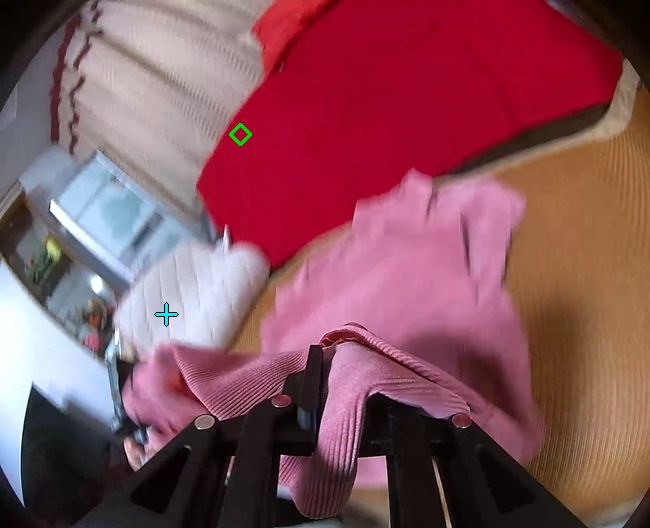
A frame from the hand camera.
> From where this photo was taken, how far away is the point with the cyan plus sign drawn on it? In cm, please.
Roughly 76.8 centimetres.
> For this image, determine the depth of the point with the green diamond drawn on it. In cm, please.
Roughly 63.2 centimetres.
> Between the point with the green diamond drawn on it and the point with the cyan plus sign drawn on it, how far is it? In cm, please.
Roughly 66.8 centimetres.
